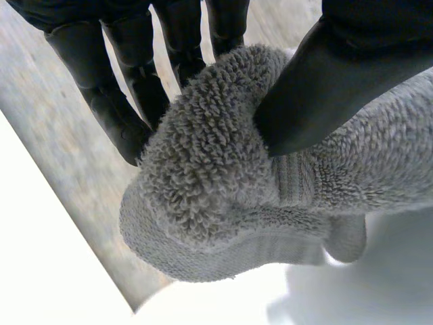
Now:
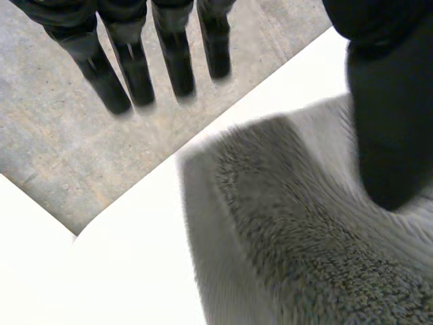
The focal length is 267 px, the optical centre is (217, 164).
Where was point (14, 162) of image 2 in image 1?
[99, 236]
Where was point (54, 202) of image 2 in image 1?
[122, 275]
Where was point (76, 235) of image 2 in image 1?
[134, 310]
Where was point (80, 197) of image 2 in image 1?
[144, 274]
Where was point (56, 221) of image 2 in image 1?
[120, 295]
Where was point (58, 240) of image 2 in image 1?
[120, 316]
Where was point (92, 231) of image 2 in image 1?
[150, 313]
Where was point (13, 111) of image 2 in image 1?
[109, 194]
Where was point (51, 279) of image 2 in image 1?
out of view
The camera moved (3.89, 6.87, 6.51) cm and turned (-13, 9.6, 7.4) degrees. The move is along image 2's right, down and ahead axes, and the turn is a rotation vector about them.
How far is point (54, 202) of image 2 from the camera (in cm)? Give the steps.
Same point in image 1: (122, 275)
Lens distortion: small
Corrected for the turn = (122, 275) rotated by (13, -9.6, -7.4) degrees = (89, 228)
Parallax in x = 89 - 54 = 35 px
Pixels from centre = 89 - 217 = -128 px
Depth = (focal length * move right - pixels from centre * move ahead) / parallax = (267 * 3.89 - (-128) * 6.51) / 35 = (1038.63 - (-833.28)) / 35 = 1871.91 / 35 = 53.5 cm
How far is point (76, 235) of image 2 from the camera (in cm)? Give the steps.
Same point in image 1: (134, 310)
Lens distortion: small
Corrected for the turn = (134, 310) rotated by (13, -9.6, -7.4) degrees = (108, 257)
Parallax in x = 108 - 76 = 32 px
Pixels from centre = 108 - 217 = -109 px
Depth = (focal length * move right - pixels from centre * move ahead) / parallax = (267 * 3.89 - (-109) * 6.51) / 32 = (1038.63 - (-709.59)) / 32 = 1748.22 / 32 = 54.6 cm
